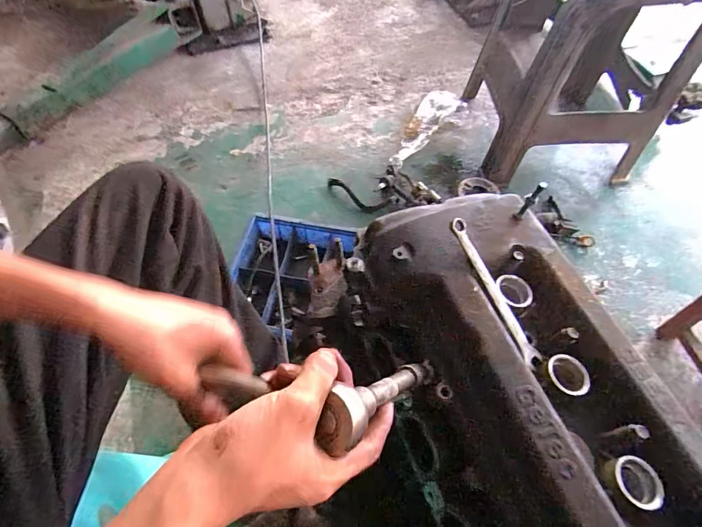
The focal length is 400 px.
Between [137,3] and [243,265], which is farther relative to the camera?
[137,3]

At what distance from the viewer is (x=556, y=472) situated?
301 millimetres

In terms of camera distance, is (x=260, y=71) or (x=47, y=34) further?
(x=47, y=34)

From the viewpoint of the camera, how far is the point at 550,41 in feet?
3.456

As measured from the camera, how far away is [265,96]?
1516 millimetres

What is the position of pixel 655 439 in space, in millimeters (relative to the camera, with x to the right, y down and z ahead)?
(247, 143, 328)

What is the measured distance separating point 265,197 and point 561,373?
3.445ft

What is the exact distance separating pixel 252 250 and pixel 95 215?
2.033 feet

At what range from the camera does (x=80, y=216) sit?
461 millimetres

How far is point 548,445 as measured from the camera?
31.0 centimetres

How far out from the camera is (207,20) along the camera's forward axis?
5.272 ft

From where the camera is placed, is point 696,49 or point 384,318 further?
point 696,49

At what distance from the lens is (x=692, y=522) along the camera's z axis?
0.985 feet

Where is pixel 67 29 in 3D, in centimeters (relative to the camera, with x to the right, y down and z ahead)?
(-130.4, -107.5, 185.9)

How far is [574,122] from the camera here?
1137 mm

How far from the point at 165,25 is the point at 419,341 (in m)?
1.709

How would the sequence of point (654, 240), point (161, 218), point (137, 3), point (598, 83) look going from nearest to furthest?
point (161, 218), point (654, 240), point (598, 83), point (137, 3)

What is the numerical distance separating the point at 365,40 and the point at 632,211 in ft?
4.103

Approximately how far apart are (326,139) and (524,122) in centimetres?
64.5

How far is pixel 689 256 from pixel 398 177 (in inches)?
34.10

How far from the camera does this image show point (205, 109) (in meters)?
1.485

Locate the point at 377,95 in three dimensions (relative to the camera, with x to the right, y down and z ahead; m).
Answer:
(0.101, -0.640, 1.545)

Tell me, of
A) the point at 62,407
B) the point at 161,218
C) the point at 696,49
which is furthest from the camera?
the point at 696,49
